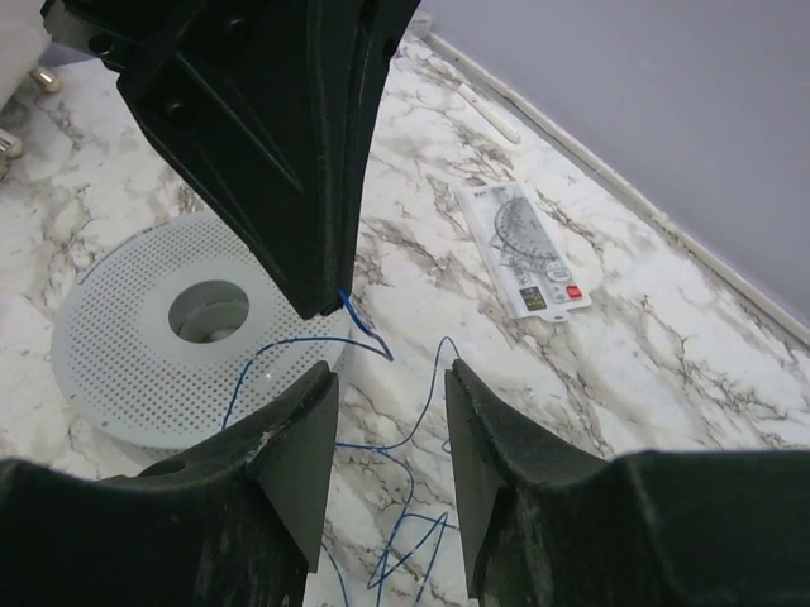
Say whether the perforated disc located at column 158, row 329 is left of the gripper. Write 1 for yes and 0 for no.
1

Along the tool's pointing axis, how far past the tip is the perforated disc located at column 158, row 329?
12.3cm from the fingertips.

